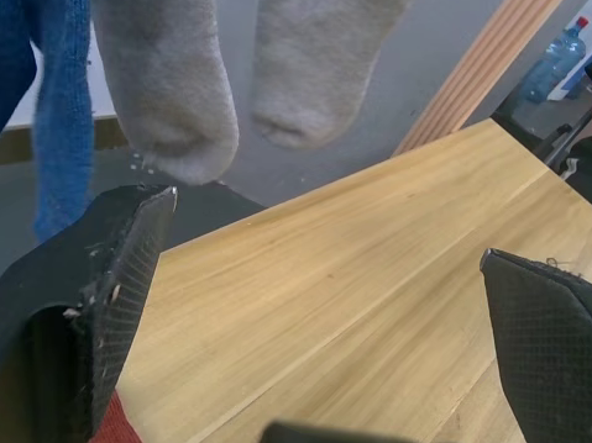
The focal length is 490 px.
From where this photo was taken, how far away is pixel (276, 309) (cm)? 32.2 centimetres
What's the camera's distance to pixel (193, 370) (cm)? 27.5 centimetres
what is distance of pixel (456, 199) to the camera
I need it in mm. 482 millimetres
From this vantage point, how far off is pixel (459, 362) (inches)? 12.8 inches
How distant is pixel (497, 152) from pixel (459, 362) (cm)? 33.5 centimetres
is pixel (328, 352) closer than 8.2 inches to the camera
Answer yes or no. no
